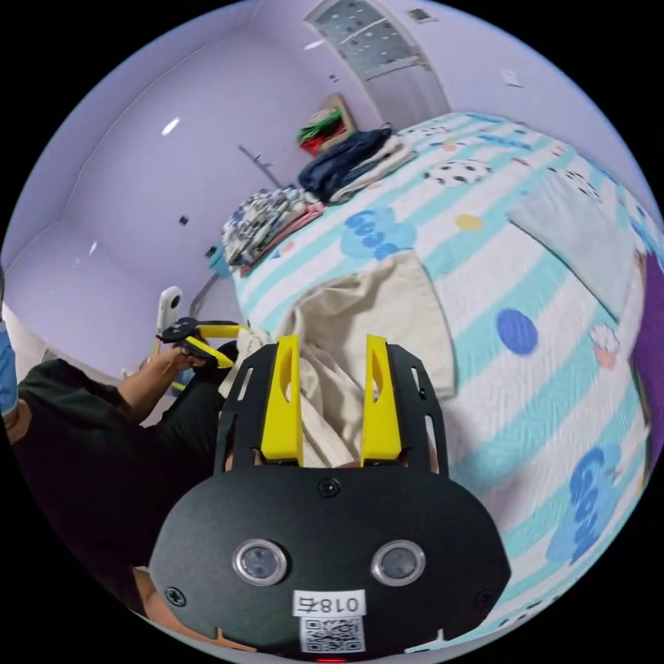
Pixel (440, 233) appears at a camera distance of 28 centimetres.
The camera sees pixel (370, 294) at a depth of 29 centimetres.
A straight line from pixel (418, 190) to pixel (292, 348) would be 47 centimetres long.
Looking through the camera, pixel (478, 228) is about 24 centimetres away.
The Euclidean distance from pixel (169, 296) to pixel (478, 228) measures 56 centimetres.
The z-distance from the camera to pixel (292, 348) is 10 centimetres.
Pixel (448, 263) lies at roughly 25 centimetres from the camera.
